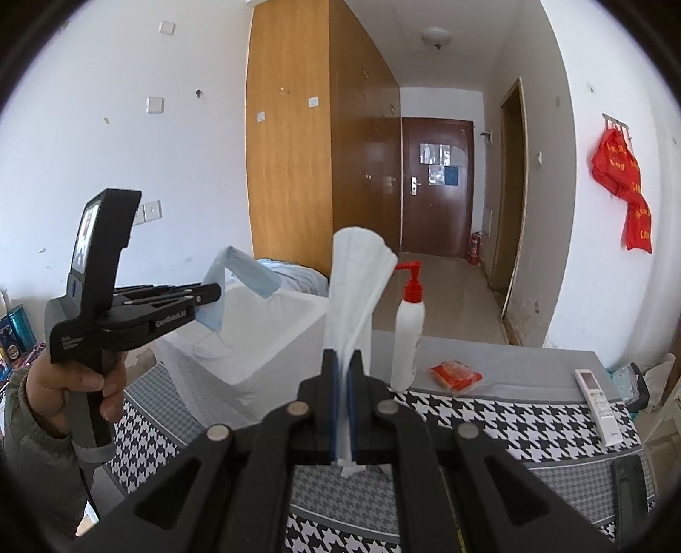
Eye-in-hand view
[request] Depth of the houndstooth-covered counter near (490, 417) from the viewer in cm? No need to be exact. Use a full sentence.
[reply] Seen from the camera, the houndstooth-covered counter near (490, 417) lies at a depth of 31 cm.
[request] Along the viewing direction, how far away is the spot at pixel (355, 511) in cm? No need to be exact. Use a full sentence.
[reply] The camera is separated from the spot at pixel (355, 511) by 20 cm.
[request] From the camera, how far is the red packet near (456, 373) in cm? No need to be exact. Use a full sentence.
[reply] The z-distance from the camera to the red packet near (456, 373) is 38 cm.
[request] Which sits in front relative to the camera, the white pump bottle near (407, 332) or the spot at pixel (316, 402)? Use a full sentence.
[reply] Between the spot at pixel (316, 402) and the white pump bottle near (407, 332), the nearer to the camera turns out to be the spot at pixel (316, 402).
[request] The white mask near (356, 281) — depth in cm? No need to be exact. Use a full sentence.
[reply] Seen from the camera, the white mask near (356, 281) lies at a depth of 12 cm.
